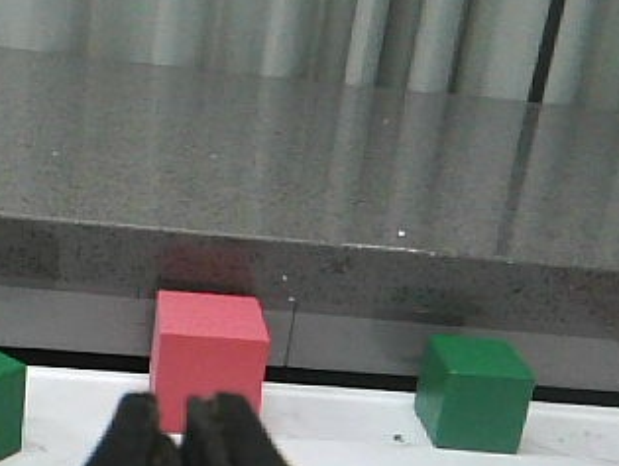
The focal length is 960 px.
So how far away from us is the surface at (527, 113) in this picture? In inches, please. 45.7 inches.
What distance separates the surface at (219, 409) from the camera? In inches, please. 4.6 inches.
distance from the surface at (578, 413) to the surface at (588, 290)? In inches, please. 3.1 inches.
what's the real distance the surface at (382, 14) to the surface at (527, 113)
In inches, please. 8.5 inches.
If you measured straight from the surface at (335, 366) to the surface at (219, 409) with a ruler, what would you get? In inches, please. 19.5 inches.
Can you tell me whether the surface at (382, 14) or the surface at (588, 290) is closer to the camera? The surface at (588, 290).
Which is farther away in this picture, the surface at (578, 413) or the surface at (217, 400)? The surface at (578, 413).
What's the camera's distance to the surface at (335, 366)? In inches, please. 23.9 inches.
